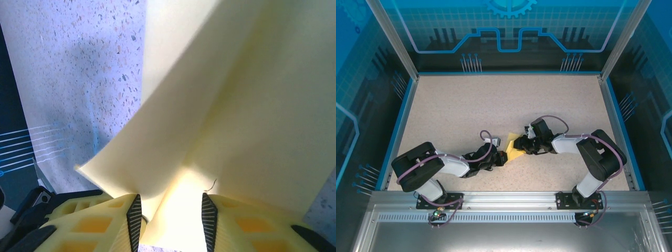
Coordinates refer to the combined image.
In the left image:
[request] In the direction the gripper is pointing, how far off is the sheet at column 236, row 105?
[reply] The sheet at column 236, row 105 is 0.7 cm ahead.
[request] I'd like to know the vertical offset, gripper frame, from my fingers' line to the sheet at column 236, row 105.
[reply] A correction of 4.5 cm up.
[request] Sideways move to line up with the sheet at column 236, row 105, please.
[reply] Should be 2.5 cm to the right.
